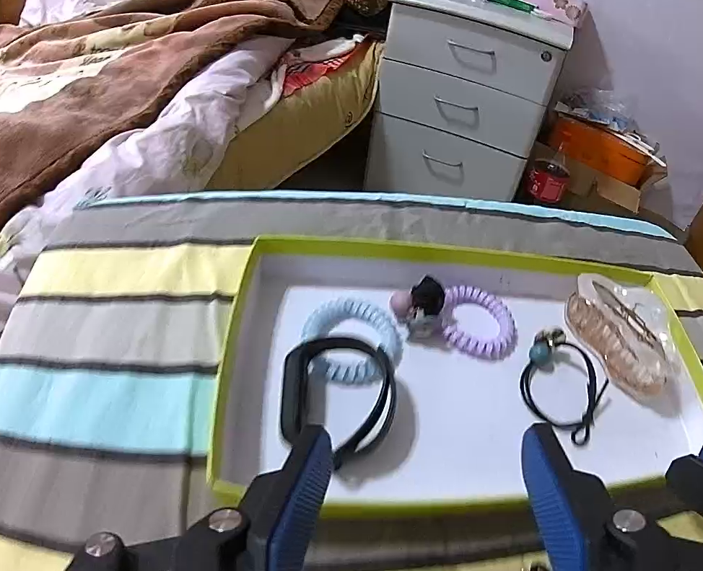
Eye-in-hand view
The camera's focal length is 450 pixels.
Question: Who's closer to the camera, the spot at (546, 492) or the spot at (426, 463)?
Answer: In the comparison between the spot at (546, 492) and the spot at (426, 463), the closer to the camera is the spot at (546, 492).

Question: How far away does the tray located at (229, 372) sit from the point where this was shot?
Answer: In this image, the depth of the tray located at (229, 372) is roughly 0.202 meters.

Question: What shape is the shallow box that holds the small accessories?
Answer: The box is rectangular.

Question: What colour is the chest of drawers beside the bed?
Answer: Light grey

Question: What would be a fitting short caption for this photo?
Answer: Hair ties and a wristband in a box

